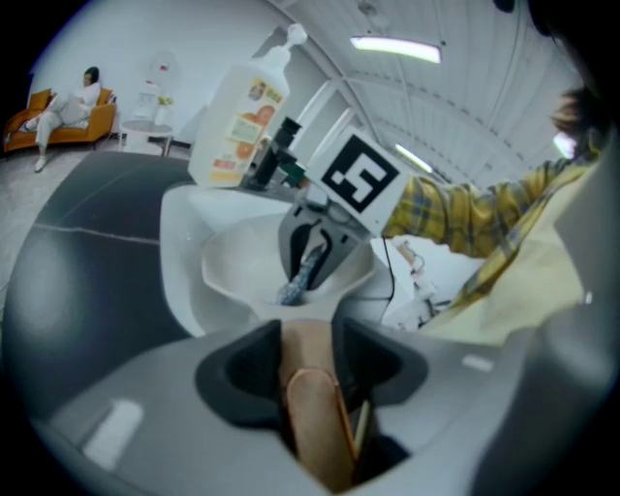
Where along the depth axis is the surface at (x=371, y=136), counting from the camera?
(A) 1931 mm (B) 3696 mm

B

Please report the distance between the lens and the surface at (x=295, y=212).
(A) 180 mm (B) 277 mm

A

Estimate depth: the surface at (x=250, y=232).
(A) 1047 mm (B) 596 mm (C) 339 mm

C

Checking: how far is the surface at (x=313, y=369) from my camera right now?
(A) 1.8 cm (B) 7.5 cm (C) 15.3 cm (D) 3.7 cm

B

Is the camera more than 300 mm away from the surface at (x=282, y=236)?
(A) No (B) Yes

A

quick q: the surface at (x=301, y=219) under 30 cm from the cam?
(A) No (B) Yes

B

